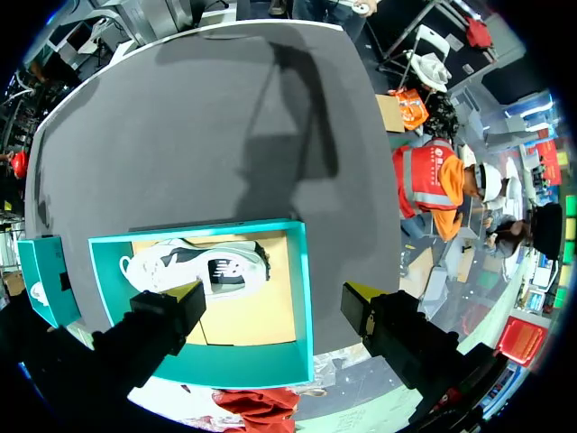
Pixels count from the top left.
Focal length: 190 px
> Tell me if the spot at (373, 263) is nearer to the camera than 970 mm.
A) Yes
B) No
A)
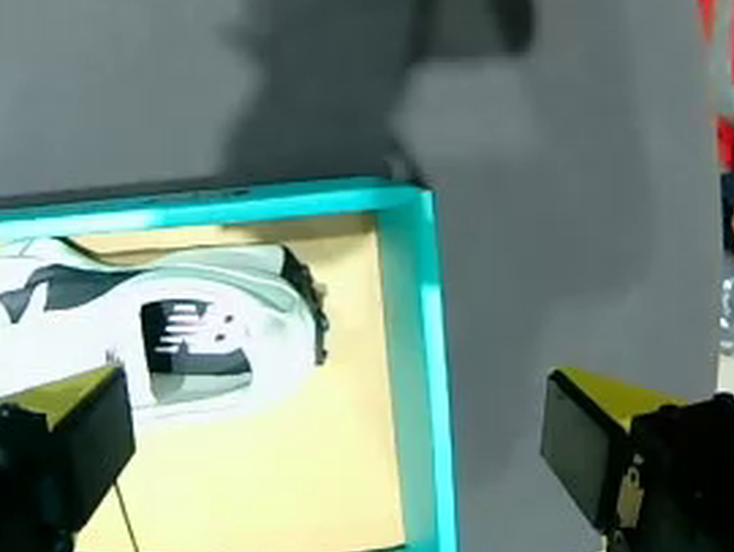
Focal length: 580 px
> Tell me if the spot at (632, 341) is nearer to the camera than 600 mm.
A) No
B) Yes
B)
